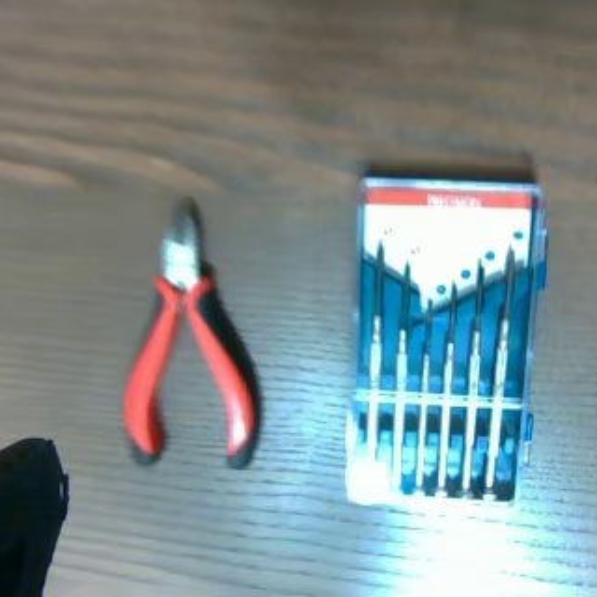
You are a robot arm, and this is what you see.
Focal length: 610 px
L/R offset to the screwdriver case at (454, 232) from the tips? Answer in centimeters. Answer: About 3.7 centimetres right.
How much does the wrist need to advance for the fingertips to be even with the screwdriver case? Answer in centimeters. Answer: That'd be 14.7 centimetres.
